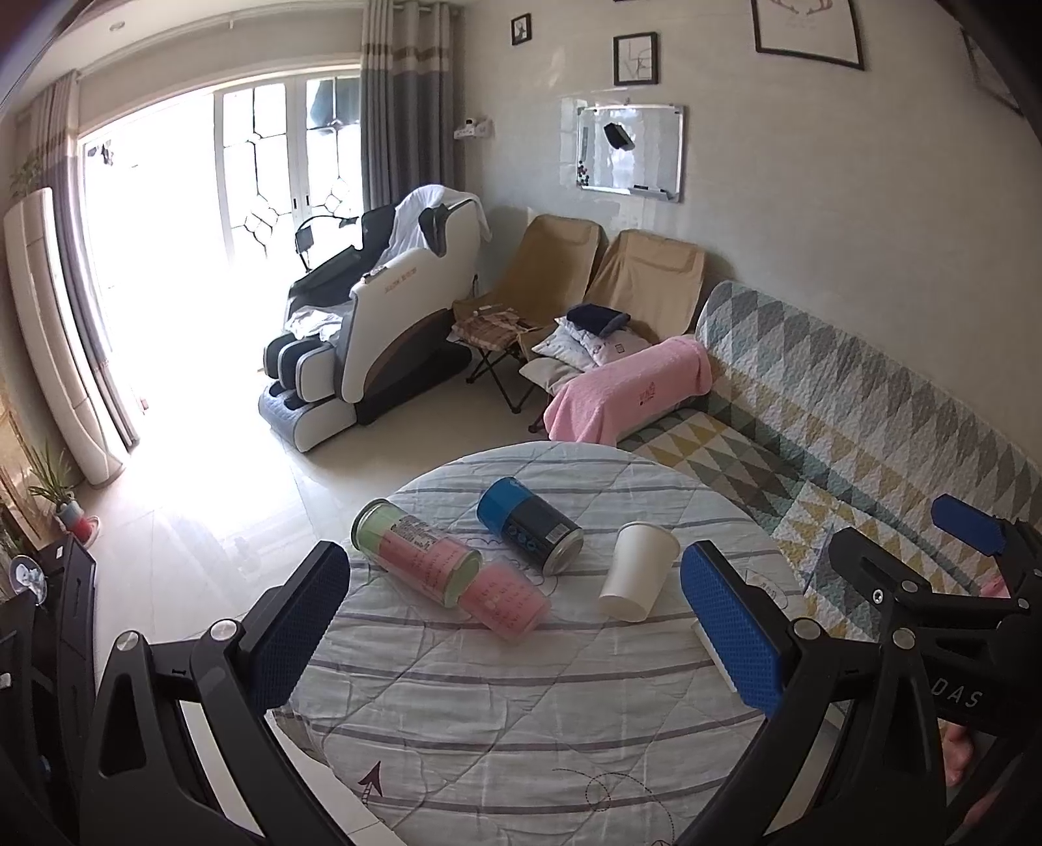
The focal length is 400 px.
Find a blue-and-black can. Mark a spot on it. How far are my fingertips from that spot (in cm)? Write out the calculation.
Where the fingertips would meet: pixel (510, 532), depth: about 13.1 cm
Blue-and-black can: pixel (529, 524), depth: about 41.2 cm
Ahead = object depth - fingertip depth = 41.2 - 13.1 = 28.1 cm
Right of the fingertips: about 1.9 cm
Down from the fingertips: about 6.7 cm
Distance = sqrt(ahead^2 + right^2 + down^2) = sqrt(28.1^2 + 1.9^2 + 6.7^2) = 29.0 cm
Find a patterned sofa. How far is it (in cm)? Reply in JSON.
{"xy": [847, 417], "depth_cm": 92.0}
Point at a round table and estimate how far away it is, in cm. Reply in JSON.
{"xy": [495, 703], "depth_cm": 30.0}
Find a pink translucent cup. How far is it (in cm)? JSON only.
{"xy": [512, 604], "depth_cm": 33.7}
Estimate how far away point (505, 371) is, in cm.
214.8
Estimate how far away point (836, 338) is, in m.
0.97
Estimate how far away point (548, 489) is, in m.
0.53
